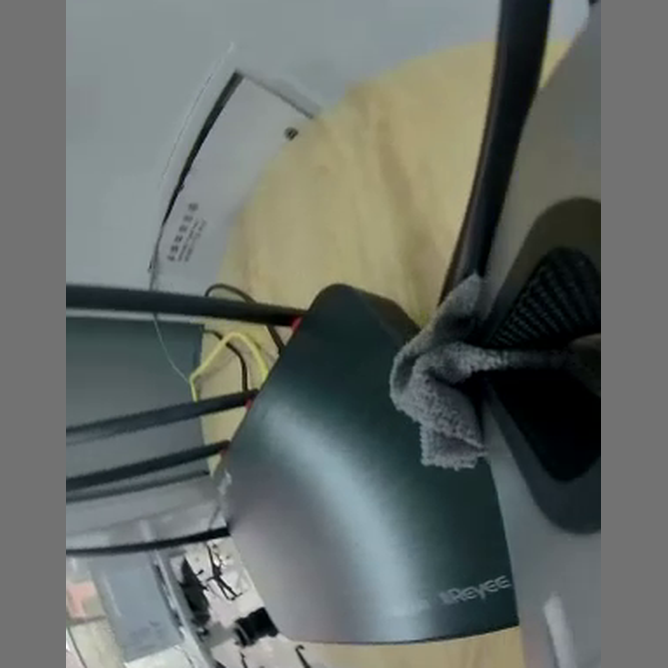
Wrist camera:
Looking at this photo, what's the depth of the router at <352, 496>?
approximately 10.8 centimeters
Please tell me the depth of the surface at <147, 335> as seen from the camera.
approximately 56.1 centimeters
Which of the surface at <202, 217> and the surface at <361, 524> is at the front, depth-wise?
the surface at <361, 524>
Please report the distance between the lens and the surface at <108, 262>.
approximately 30.8 centimeters
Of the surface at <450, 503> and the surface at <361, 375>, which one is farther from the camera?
the surface at <361, 375>
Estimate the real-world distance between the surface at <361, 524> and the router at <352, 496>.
approximately 1.4 centimeters
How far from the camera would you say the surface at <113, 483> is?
approximately 29.7 centimeters
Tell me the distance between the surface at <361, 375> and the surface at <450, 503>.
approximately 6.2 centimeters
